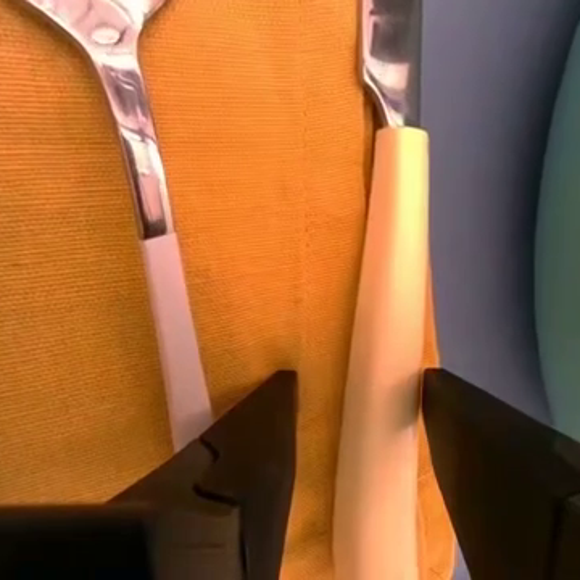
How far the fingers are from the utensil handle at (374, 501), in millimeters?
=> 23 mm
